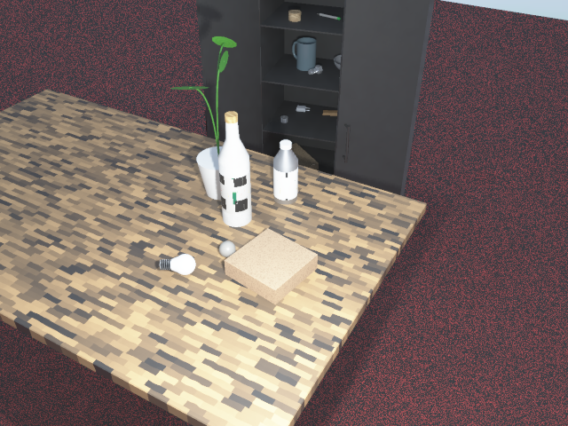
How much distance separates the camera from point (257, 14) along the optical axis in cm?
213.0

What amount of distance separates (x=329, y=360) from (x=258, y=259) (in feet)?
0.951

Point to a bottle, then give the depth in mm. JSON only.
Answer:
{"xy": [234, 176], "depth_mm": 1382}

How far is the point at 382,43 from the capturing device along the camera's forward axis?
1.953m

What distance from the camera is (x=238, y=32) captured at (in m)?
2.082

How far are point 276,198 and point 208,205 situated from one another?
0.185 m

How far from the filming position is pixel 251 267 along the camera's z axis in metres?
1.288

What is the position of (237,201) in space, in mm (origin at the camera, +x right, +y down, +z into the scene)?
(-115, -30, 1427)

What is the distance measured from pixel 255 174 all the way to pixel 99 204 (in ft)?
1.439

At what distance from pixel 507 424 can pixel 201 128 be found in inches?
89.26

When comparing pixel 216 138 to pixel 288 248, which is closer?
pixel 288 248

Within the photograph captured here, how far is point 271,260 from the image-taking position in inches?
51.45

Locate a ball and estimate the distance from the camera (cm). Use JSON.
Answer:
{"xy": [227, 248], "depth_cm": 135.6}

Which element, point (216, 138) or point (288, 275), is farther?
point (216, 138)

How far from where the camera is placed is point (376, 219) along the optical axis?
150.2cm

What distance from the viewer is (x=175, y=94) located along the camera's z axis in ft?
12.216

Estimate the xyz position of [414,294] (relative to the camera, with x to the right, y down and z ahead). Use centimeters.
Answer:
(51.7, 32.3, 229.0)

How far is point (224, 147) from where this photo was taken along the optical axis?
4.475ft

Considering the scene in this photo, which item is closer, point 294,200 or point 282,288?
point 282,288
